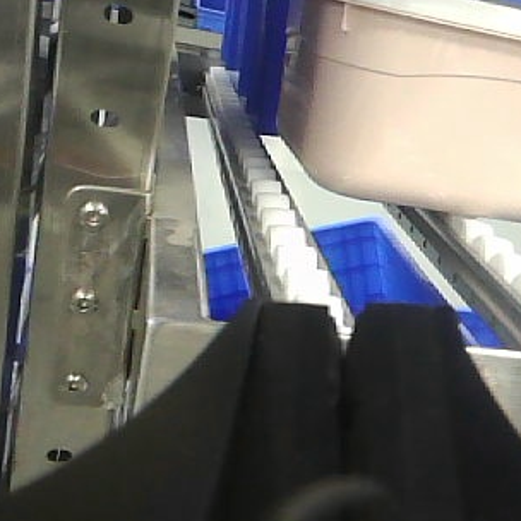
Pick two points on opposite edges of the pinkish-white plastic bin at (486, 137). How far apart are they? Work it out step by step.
Physical size ≈ 15.3 cm
Endpoints: (471, 216), (511, 7)
Size in the image = √((511 - 471)² + (216 - 7)²) = 213 px
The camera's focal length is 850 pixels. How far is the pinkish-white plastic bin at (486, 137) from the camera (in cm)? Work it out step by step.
Distance = focal length × physical size / size in the image = 850 × 15.3 / 213 = 61.1 cm
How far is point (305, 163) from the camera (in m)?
0.618
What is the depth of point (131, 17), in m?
0.376
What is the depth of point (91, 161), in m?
0.397
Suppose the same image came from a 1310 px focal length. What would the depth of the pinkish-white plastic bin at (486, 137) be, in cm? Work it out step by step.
Distance = focal length × physical size / size in the image = 1310 × 15.3 / 213 = 94.1 cm
